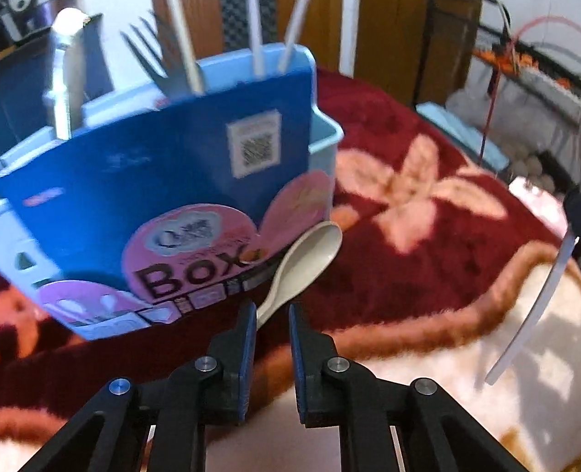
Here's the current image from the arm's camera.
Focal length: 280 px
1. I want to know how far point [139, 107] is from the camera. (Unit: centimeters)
I'd say 11.9cm.
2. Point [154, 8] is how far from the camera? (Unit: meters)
Depth: 0.830m.
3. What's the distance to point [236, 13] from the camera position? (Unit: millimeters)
Estimated at 956mm.
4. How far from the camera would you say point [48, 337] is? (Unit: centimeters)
Roughly 14.2cm.
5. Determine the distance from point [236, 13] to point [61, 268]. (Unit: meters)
That's roughly 1.334m.
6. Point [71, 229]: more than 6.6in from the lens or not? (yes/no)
No.
